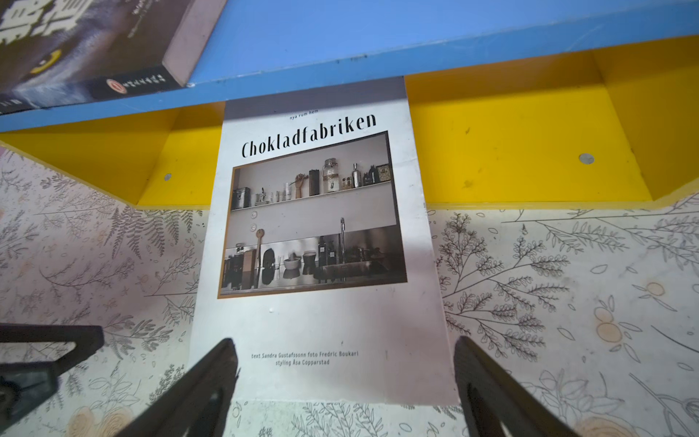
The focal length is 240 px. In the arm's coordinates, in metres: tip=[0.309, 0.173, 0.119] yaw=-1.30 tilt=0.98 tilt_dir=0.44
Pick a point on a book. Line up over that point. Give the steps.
Book: pixel (319, 281)
Going straight down, the gripper lands at: (368, 352)
Error right in the picture ~ -0.032 m
Error up in the picture ~ 0.041 m
Picture right, in the arm's axes = (cos(yaw), sin(yaw)) = (cos(-1.30), sin(-1.30)) = (0.267, -0.964)
Picture up, in the arm's axes = (-sin(yaw), cos(yaw)) = (0.964, 0.267)
Move = error right * picture right + error up * picture up = -0.032 * (0.267, -0.964) + 0.041 * (0.964, 0.267) = (0.031, 0.042) m
Target = tip + move = (0.309, 0.173) + (0.031, 0.042) = (0.340, 0.215) m
Distance to move = sqrt(0.031**2 + 0.042**2) = 0.052 m
Lined up before the move (within 0.02 m)? 0.052 >= 0.02, so no
